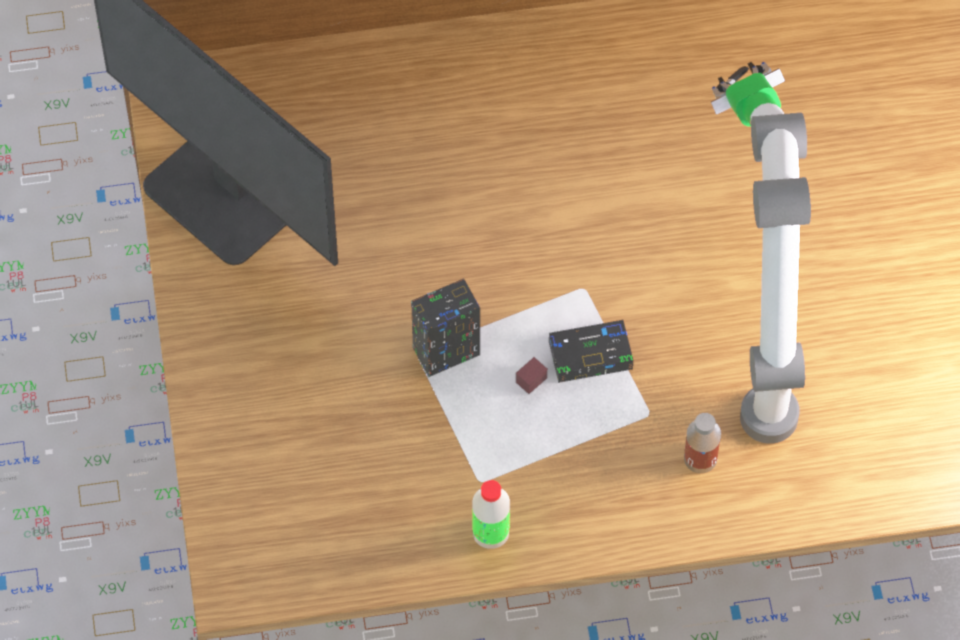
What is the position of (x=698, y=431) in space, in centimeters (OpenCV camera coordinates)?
(32.2, 16.4, 513.1)

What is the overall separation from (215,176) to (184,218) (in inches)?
3.29

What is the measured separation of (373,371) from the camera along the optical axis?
5.306m

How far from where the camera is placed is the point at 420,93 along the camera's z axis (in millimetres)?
5543

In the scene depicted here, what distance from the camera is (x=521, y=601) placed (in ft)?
19.468

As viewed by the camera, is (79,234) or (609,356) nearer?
(609,356)

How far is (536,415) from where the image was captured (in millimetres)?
5269

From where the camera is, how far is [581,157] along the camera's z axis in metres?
5.486

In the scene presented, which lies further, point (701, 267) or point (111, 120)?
point (111, 120)

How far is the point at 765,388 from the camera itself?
16.739 feet

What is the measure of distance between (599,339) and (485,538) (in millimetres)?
375

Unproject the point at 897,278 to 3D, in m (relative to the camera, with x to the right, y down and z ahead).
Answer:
(0.646, -0.064, 5.383)

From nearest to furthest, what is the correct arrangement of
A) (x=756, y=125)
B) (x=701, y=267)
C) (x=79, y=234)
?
(x=756, y=125) < (x=701, y=267) < (x=79, y=234)

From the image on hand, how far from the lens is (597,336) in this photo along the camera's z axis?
529.7cm

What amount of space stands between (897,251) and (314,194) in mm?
934

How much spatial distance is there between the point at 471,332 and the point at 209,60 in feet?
1.873

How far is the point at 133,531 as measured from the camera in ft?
19.672
